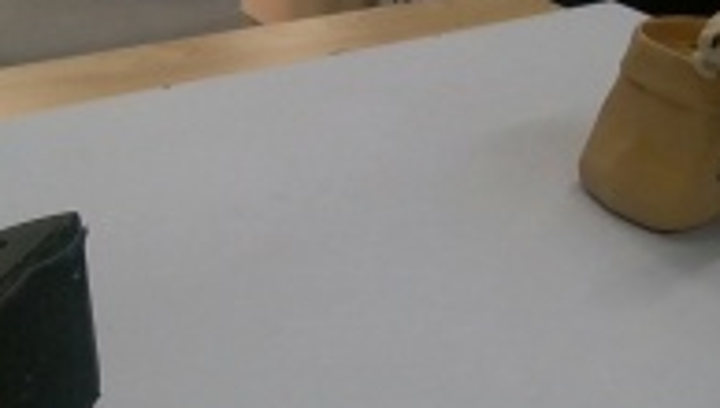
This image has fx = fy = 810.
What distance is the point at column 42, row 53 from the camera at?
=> It's about 2.084 m away.
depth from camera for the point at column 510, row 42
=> 0.548 m or so.
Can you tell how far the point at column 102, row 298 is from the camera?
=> It's 0.280 m away.
